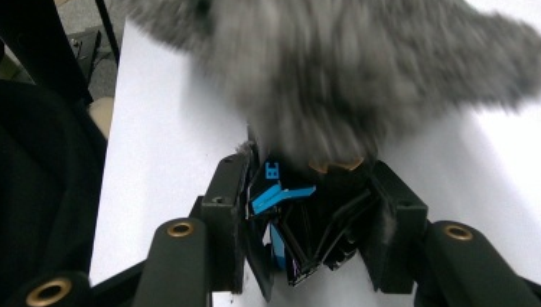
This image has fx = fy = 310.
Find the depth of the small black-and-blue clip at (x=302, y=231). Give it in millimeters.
84
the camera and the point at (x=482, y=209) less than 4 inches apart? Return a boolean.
false
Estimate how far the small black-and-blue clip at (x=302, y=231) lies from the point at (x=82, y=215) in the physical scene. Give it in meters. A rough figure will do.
0.19
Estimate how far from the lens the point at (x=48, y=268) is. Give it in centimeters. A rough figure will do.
19
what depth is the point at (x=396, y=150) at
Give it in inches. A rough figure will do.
6
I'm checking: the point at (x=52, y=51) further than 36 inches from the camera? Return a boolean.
false
